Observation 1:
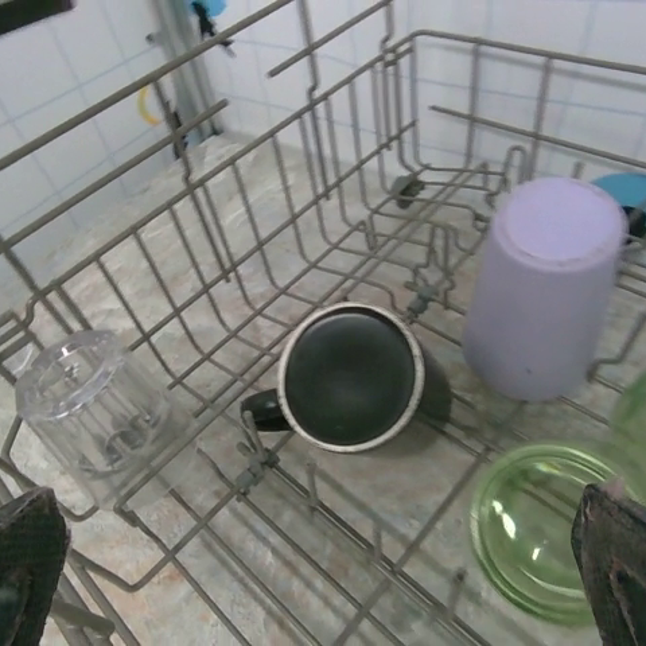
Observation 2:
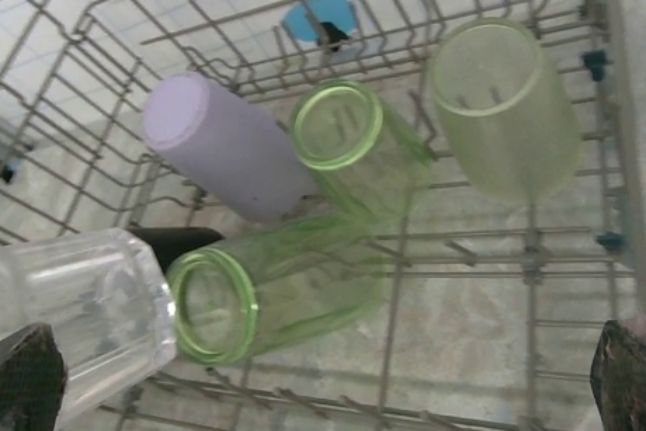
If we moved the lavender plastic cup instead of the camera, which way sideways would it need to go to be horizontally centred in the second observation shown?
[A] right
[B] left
A
